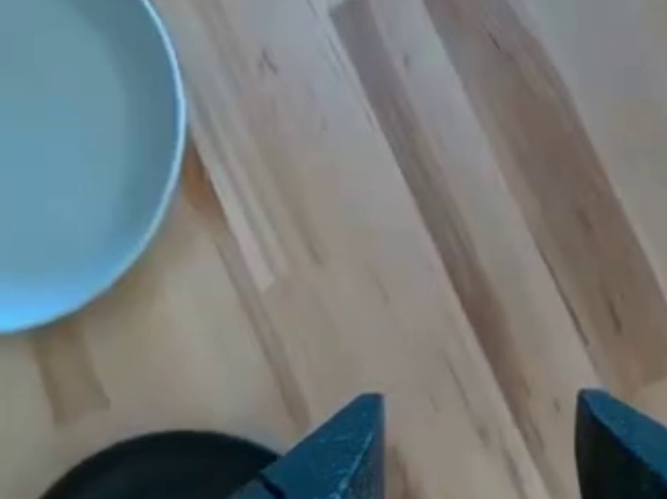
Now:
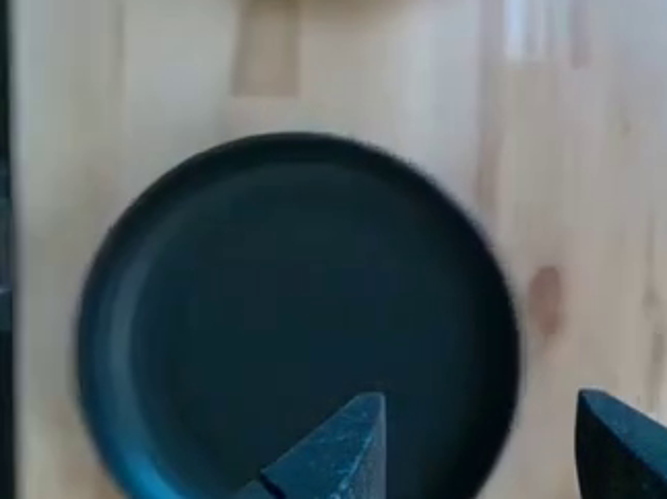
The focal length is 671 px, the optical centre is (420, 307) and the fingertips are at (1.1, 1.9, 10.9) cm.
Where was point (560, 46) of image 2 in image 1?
[298, 254]
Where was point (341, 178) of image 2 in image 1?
[177, 465]
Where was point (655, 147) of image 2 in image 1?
[420, 299]
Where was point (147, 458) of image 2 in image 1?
out of view
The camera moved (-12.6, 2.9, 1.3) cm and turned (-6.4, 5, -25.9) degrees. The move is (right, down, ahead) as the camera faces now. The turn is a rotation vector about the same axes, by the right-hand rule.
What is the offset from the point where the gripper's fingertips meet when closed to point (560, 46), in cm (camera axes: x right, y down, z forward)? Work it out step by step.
Same point in image 1: (298, 254)
Lens distortion: small
Corrected for the turn = (298, 254) rotated by (6.4, -5, 25.9) degrees = (289, 115)
Shift in x = 289 - 560 = -271 px
Pixels from centre = 289 - 420 = -131 px
Depth = (focal length * move right - pixels from centre * move ahead) / shift = (671 * (-12.6) - (-131) * 1.3) / (-271) = (-8454.6 - (-170.3)) / (-271) = -8284.3 / (-271) = 30.6 cm
Right of the camera = (x - centre x) * depth / focal length = (560 - 420) * 30.6 / 671 = 6.4 cm
Down from the camera = (y - centre y) * depth / focal length = (46 - 307) * 30.6 / 671 = -11.9 cm
Offset = (right, down, depth) - fingertips = (6.4, -11.9, 30.6) - (1.1, 1.9, 10.9) = (5.3, -13.8, 19.7) cm
Would closing now pinch that exact spot? no
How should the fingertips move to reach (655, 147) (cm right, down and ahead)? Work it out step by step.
Same point in image 1: (420, 299)
Lens distortion: small
Corrected for the turn = (420, 299) rotated by (6.4, -5, 25.9) degrees = (383, 214)
Shift in x = 383 - 655 = -272 px
Pixels from centre = 383 - 420 = -37 px
Depth = (focal length * move right - pixels from centre * move ahead) / shift = (671 * (-12.6) - (-37) * 1.3) / (-272) = (-8454.6 - (-48.1)) / (-272) = -8406.5 / (-272) = 30.9 cm
Right of the camera = (x - centre x) * depth / focal length = (655 - 420) * 30.9 / 671 = 10.8 cm
Down from the camera = (y - centre y) * depth / focal length = (147 - 307) * 30.9 / 671 = -7.4 cm
Offset = (right, down, depth) - fingertips = (10.8, -7.4, 30.9) - (1.1, 1.9, 10.9) = (9.7, -9.3, 20.0) cm
Would closing now pinch that exact spot? no
